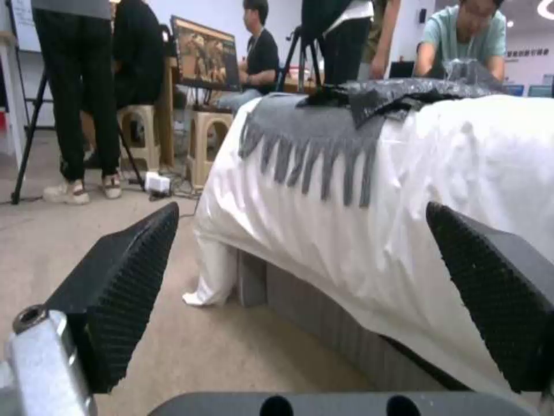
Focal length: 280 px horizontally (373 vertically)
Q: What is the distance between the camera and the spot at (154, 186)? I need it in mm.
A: 1838 mm
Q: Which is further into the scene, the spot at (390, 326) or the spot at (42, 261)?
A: The spot at (42, 261)
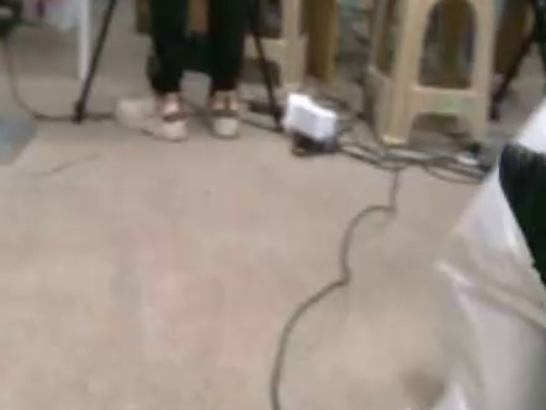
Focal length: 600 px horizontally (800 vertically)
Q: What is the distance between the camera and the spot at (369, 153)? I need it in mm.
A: 1866 mm
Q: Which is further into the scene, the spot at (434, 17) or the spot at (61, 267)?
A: The spot at (434, 17)
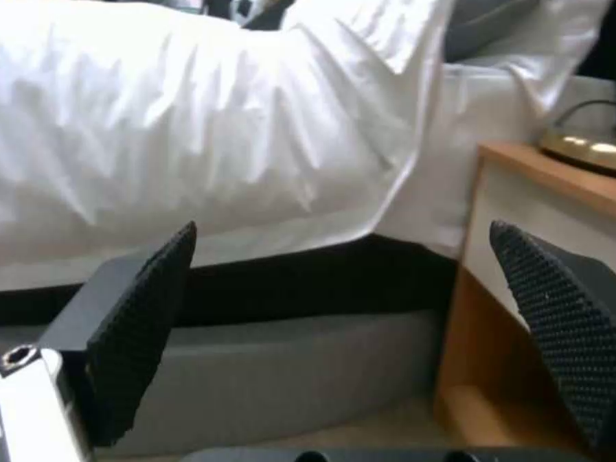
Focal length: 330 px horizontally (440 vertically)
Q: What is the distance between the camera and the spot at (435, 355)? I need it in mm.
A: 704 mm
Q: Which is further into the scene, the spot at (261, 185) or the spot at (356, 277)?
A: The spot at (356, 277)
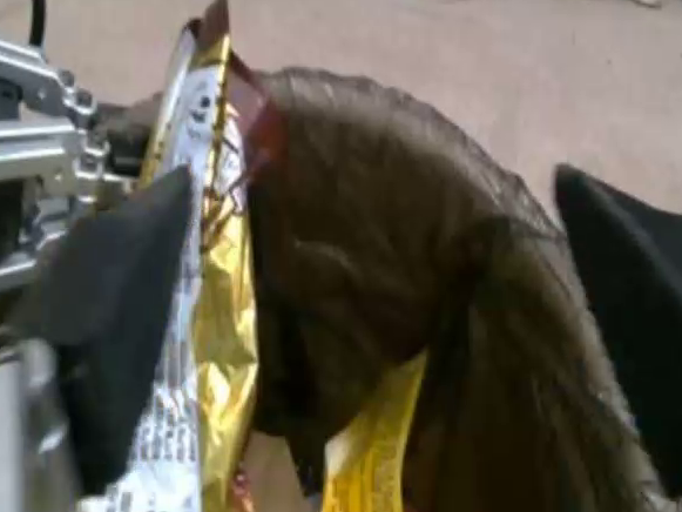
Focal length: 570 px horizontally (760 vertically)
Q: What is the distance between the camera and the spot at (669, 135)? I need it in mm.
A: 1180 mm
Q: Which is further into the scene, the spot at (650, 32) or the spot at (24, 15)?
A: The spot at (650, 32)
